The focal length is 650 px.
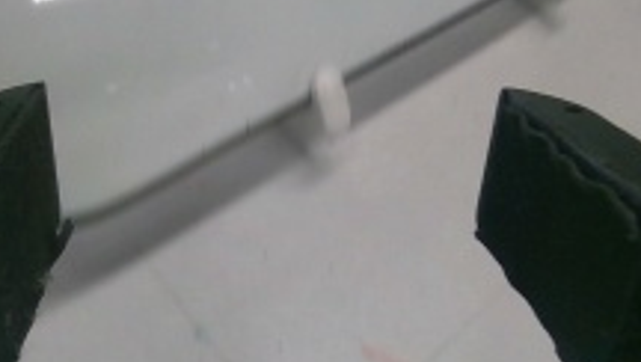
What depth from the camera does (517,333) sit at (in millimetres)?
225

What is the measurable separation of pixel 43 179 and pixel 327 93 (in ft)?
0.424

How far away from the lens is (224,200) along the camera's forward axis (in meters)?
0.215

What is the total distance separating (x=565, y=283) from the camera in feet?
0.312

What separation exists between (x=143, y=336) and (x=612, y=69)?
26.2 centimetres

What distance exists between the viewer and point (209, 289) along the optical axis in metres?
0.195

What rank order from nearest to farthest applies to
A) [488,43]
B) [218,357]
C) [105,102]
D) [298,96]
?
[105,102]
[218,357]
[298,96]
[488,43]

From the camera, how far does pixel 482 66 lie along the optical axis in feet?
0.988

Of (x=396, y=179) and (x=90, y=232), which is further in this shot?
(x=396, y=179)

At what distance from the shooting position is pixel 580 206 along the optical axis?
92 mm

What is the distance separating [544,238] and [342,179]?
14.0 centimetres

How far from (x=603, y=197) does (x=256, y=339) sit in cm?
12.6

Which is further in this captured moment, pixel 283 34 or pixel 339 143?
pixel 339 143

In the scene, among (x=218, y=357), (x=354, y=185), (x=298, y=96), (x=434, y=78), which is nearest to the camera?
(x=218, y=357)

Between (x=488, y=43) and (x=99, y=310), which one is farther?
(x=488, y=43)

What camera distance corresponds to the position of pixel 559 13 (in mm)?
345

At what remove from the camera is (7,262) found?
3.23 inches

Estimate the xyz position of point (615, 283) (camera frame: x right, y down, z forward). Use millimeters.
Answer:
(36, 13, 86)

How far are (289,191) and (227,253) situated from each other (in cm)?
3.5

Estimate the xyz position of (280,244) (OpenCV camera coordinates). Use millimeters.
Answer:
(-14, 21, 213)

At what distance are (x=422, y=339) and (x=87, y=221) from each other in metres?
0.112

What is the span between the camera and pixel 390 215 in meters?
0.235

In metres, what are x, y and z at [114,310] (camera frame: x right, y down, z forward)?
(-0.060, 0.038, 0.181)
